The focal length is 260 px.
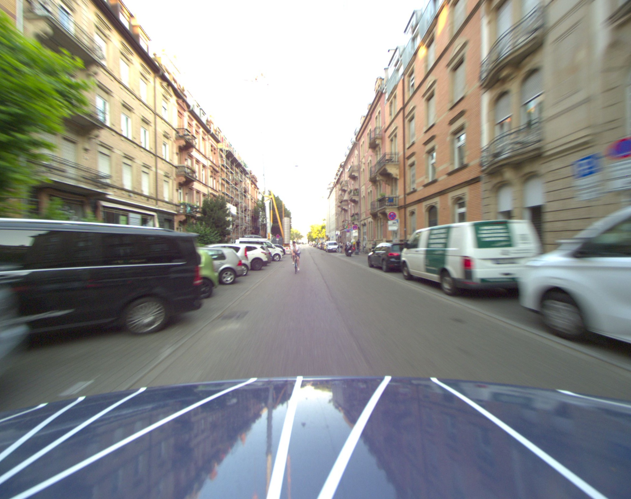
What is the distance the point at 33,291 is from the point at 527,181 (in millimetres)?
13158

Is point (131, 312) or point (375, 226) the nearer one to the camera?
point (131, 312)

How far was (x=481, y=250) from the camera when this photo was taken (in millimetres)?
6326

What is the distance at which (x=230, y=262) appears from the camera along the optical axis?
32.6 feet

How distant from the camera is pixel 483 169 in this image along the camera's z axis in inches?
438

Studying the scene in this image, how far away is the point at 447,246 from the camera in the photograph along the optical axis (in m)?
7.13

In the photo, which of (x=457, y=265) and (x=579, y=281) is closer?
(x=579, y=281)

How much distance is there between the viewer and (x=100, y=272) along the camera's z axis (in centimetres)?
388

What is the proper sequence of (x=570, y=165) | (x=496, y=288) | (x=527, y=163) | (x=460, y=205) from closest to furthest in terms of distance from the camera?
(x=496, y=288)
(x=570, y=165)
(x=527, y=163)
(x=460, y=205)

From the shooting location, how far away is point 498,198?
36.2 ft

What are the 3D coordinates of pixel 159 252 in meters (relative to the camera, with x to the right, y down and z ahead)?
(-2.74, 0.06, 4.38)

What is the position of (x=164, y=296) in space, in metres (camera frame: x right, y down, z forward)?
(-2.65, 0.82, 4.41)

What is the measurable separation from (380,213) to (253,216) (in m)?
42.2

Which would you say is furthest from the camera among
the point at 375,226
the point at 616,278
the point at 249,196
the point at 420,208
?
the point at 249,196

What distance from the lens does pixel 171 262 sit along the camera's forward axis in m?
4.58

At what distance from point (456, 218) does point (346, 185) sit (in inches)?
1351

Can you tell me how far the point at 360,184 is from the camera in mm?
36408

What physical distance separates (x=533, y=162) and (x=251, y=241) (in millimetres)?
19002

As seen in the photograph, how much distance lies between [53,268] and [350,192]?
36.7m

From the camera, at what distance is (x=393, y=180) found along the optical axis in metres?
23.1

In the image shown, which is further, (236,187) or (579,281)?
(236,187)

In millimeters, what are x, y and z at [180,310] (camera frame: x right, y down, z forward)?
(-2494, 1106, 4650)

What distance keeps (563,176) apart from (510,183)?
1.77 meters
